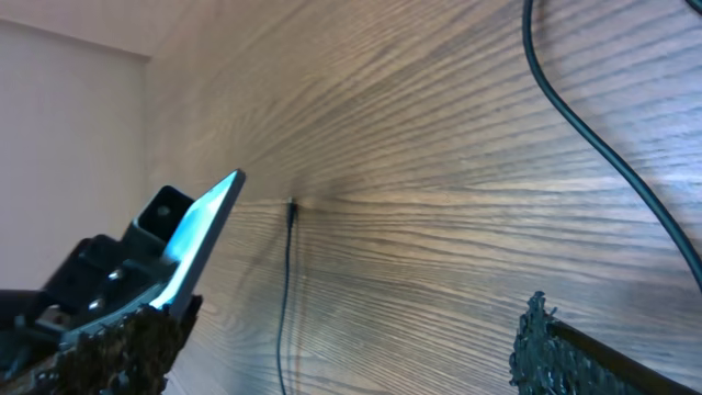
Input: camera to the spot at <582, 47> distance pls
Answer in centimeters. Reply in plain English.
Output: Along the camera's viewing axis, the spot at <582, 47> is 18.7 centimeters out.
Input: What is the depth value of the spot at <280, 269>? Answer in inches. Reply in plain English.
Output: From the viewpoint of this photo, the spot at <280, 269> is 16.3 inches away.
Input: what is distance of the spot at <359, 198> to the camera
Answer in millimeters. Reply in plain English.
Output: The spot at <359, 198> sits 315 millimeters from the camera.
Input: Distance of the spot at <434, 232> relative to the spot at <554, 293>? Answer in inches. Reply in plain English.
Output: The real-world distance between the spot at <554, 293> and the spot at <434, 232> is approximately 3.3 inches.
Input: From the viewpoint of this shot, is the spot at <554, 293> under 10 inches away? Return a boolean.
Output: True
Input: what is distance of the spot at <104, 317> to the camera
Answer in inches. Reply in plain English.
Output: The spot at <104, 317> appears at a camera distance of 8.1 inches.
